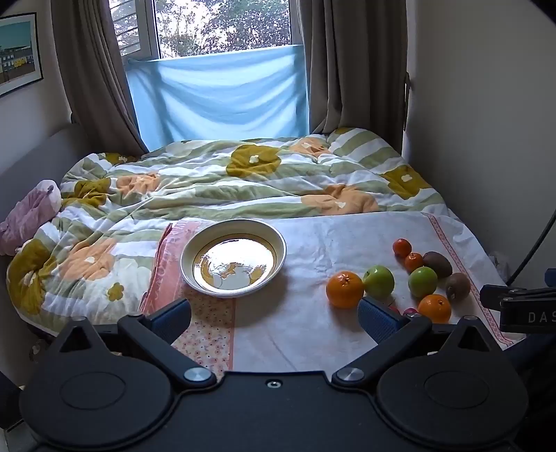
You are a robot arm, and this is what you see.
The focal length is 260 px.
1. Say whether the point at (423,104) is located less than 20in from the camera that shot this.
No
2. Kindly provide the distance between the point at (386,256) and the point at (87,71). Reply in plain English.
About 71.1in.
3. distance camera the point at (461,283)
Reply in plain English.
The camera is 14.2in from the point at (461,283).
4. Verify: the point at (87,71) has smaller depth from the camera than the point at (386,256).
No
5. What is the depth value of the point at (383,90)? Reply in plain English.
The depth is 49.5in.
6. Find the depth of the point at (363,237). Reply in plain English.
About 20.7in.
